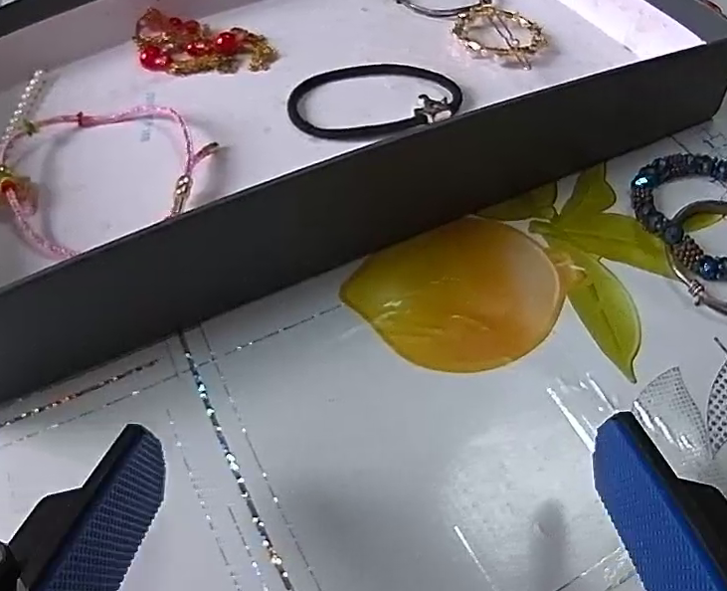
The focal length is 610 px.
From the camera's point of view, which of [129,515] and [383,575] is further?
[383,575]

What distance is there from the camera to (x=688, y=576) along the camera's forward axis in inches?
2.83

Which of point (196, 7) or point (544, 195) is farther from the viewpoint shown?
point (196, 7)

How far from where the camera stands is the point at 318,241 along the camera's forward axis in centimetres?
15.8

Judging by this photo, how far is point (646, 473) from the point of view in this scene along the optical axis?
9.1 cm

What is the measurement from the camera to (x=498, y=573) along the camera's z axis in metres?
0.122

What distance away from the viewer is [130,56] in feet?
0.783

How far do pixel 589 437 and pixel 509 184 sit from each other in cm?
8.0

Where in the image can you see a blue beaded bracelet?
(710,226)

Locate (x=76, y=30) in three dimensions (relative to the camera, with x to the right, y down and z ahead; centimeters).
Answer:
(-12.8, -11.5, 23.1)

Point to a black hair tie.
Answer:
(372, 101)

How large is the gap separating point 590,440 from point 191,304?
0.106 metres

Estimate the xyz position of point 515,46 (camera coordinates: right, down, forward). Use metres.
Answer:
(0.059, -0.097, 0.221)

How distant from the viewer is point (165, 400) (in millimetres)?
149

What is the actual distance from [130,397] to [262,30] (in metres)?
0.171

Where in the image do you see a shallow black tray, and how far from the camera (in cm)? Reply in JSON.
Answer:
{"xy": [342, 216], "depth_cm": 15.5}

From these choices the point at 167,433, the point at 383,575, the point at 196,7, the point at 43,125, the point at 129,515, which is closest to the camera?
the point at 129,515

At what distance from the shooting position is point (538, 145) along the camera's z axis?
0.558 feet

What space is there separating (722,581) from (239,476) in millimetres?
105

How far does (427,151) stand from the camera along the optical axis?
0.150m

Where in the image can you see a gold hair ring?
[496, 32]

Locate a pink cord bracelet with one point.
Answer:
(103,171)
